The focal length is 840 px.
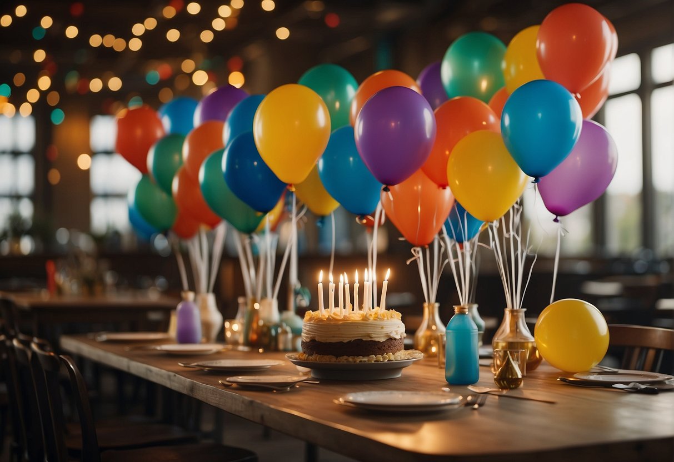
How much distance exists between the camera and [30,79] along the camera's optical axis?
13562mm

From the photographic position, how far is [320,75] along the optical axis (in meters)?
3.42

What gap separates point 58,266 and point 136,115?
6.14 m

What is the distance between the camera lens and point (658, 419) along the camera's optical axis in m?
1.68

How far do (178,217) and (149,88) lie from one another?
45.2 ft

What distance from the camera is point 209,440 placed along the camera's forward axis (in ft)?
15.6

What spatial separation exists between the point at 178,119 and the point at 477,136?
224 centimetres

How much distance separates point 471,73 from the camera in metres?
3.30

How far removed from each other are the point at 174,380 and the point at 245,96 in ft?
5.90

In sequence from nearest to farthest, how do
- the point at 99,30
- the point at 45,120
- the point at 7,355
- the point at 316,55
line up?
1. the point at 7,355
2. the point at 99,30
3. the point at 316,55
4. the point at 45,120

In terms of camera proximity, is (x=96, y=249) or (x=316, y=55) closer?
(x=96, y=249)

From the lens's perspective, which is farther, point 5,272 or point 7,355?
point 5,272

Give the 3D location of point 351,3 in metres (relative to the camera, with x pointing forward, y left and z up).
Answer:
(10.15, -0.18, 2.76)

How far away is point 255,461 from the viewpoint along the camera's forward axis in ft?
8.59

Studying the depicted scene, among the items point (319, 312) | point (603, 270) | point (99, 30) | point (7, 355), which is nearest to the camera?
point (319, 312)

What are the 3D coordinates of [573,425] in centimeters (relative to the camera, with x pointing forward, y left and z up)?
(161, -46, -37)

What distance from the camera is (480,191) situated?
2.38 m

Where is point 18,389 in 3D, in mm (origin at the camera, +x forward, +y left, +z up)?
(2836, 1082, -538)

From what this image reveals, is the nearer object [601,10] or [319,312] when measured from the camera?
[319,312]

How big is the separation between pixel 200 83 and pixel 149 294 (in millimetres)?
5620

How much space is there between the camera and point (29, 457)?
9.39ft

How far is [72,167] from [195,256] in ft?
45.7

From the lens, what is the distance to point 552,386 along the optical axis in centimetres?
215
